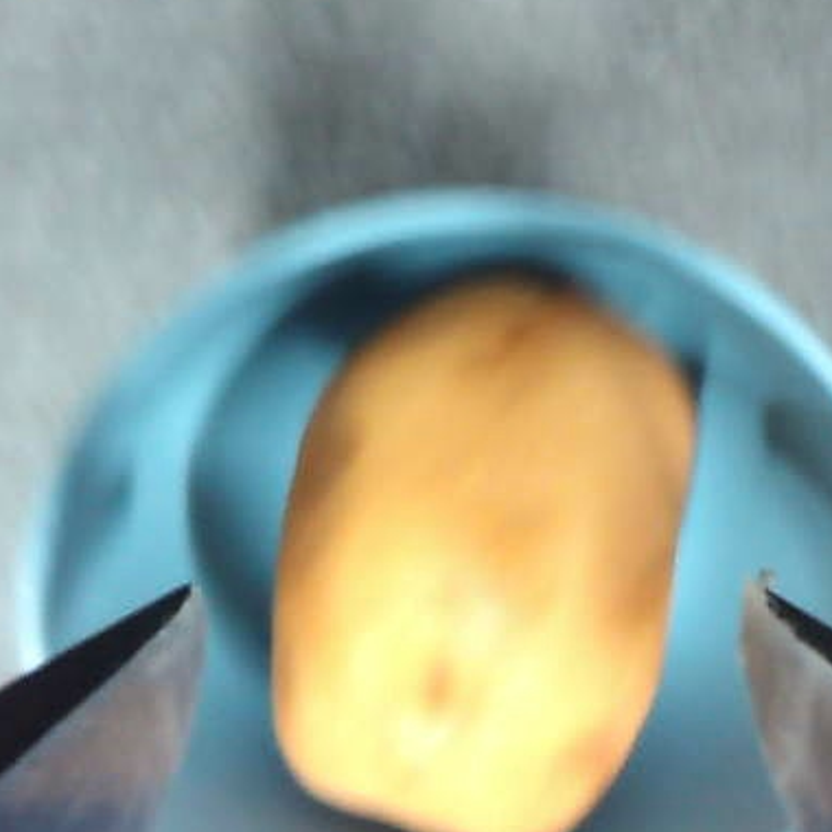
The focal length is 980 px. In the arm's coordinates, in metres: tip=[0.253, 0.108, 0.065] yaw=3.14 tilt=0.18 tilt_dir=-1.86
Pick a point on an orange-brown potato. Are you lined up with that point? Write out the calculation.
Orange-brown potato: at (484, 563)
Where the gripper would land: (487, 610)
Gap right in the picture ≈ 0.000 m
Gap up in the picture ≈ 0.006 m
Picture right, in the arm's axes = (cos(yaw), sin(yaw)) = (cos(3.14), sin(3.14)) = (-1.000, 0.002)
Picture up, in the arm's axes = (-sin(yaw), cos(yaw)) = (-0.002, -1.000)
Move = gap right · picture right + gap up · picture up = 0.000 · (-1.000, 0.002) + 0.006 · (-0.002, -1.000) = (0.000, -0.006) m
New position = tip + move = (0.253, 0.108) + (0.000, -0.006) = (0.253, 0.102) m
Distance to move = √(0.000² + (-0.006)²) = 0.006 m
Lined up (within 0.02 m)? 0.006 < 0.02, so yes
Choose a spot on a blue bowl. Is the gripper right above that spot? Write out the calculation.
Blue bowl: at (819, 443)
Where the gripper would land: (487, 610)
Gap right in the picture ≈ 0.049 m
Gap up in the picture ≈ 0.021 m
Picture right, in the arm's axes = (cos(yaw), sin(yaw)) = (cos(3.14), sin(3.14)) = (-1.000, 0.002)
Picture up, in the arm's axes = (-sin(yaw), cos(yaw)) = (-0.002, -1.000)
Move = gap right · picture right + gap up · picture up = 0.049 · (-1.000, 0.002) + 0.021 · (-0.002, -1.000) = (-0.049, -0.021) m
New position = tip + move = (0.253, 0.108) + (-0.049, -0.021) = (0.204, 0.087) m
Distance to move = √((-0.049)² + (-0.021)²) = 0.053 m
Lined up (within 0.02 m)? 0.053 ≥ 0.02, so no
